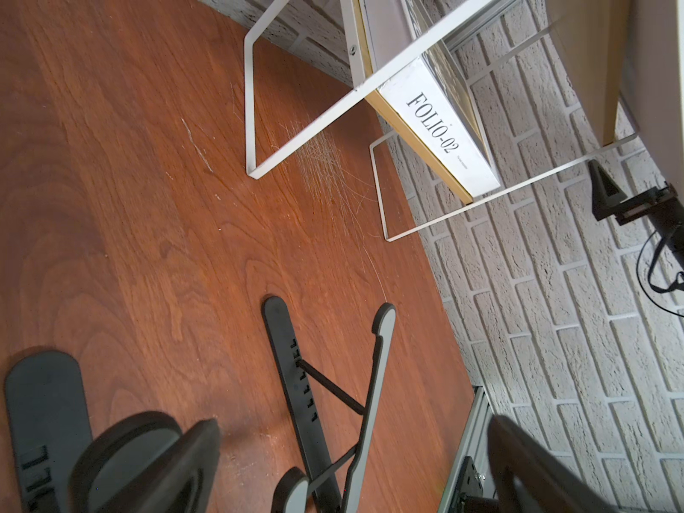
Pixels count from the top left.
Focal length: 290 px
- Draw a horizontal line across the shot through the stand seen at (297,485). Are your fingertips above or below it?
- Above.
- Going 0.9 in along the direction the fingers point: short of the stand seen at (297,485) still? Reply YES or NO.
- YES.
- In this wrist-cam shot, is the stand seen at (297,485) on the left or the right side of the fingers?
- Left.
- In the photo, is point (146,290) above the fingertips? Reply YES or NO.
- YES.
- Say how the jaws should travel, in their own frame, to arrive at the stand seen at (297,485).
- 1.4 in left, then 4.1 in down, then 1.5 in forward.
